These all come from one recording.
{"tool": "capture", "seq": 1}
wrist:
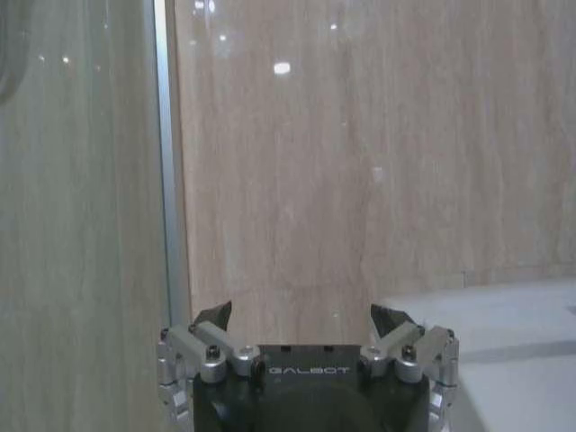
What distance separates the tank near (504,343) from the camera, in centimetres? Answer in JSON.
{"estimate_cm": 32.1}

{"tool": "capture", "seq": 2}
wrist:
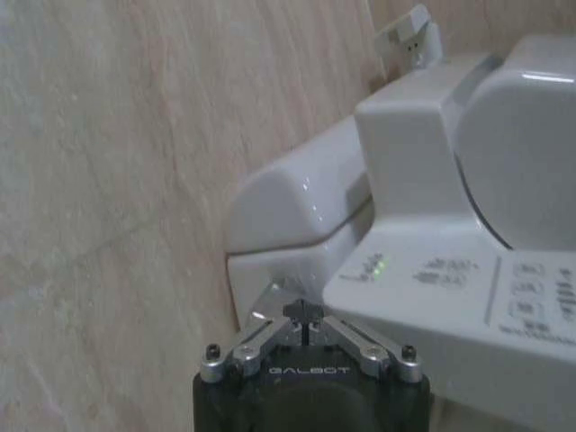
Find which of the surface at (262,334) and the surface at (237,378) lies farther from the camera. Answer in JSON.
{"estimate": "surface at (262,334)"}

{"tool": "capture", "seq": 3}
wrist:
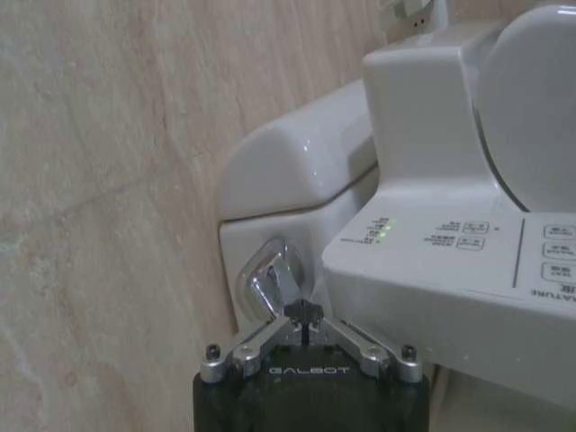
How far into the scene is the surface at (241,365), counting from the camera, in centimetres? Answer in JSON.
{"estimate_cm": 12.2}

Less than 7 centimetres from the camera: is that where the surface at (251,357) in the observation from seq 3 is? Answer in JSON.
{"estimate": false}

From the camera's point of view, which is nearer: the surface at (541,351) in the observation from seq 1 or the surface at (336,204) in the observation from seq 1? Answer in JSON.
{"estimate": "surface at (541,351) in the observation from seq 1"}

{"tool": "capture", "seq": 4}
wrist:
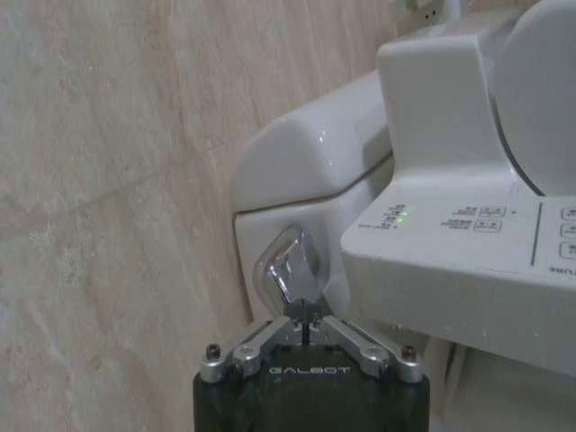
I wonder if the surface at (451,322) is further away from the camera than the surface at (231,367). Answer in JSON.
{"estimate": true}

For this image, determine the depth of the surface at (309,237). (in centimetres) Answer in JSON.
{"estimate_cm": 26.9}

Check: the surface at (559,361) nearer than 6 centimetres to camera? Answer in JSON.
{"estimate": false}

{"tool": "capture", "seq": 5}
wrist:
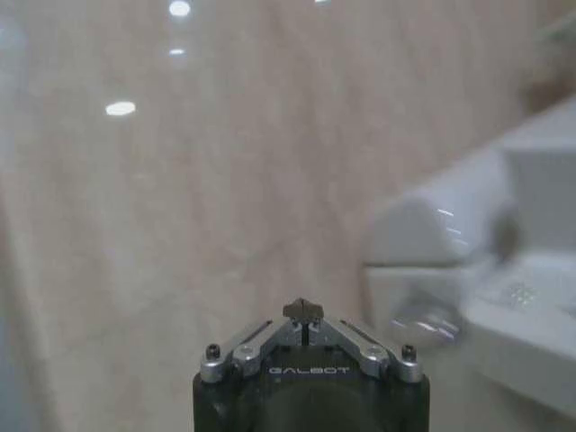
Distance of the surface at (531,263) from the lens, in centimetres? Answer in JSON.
{"estimate_cm": 25.9}

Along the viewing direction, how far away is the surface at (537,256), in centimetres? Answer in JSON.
{"estimate_cm": 25.7}

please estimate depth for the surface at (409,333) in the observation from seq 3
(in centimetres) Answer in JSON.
{"estimate_cm": 15.4}

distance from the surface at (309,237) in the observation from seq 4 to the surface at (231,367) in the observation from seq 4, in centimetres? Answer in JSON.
{"estimate_cm": 15.5}

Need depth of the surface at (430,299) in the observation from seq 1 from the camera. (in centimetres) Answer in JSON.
{"estimate_cm": 50.9}

